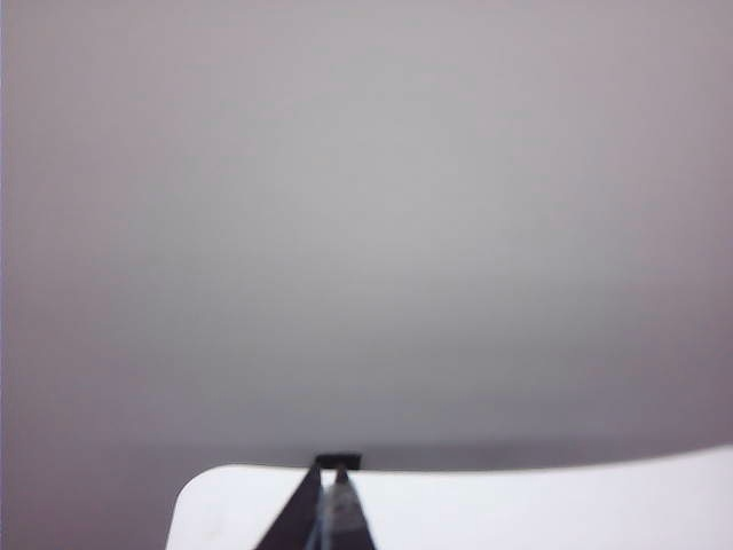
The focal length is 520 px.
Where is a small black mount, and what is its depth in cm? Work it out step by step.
Location: (332, 461)
Opposite edges: (315, 461), (360, 461)
Span in the image = 360 - 315 = 45 px
Actual span ≈ 8.5 cm
Depth = focal length * actual span / span in the image = 520 * 8.5 / 45 = 98.2 cm
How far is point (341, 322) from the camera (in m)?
0.880
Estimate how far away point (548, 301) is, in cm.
91.9
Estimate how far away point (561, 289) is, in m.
0.911
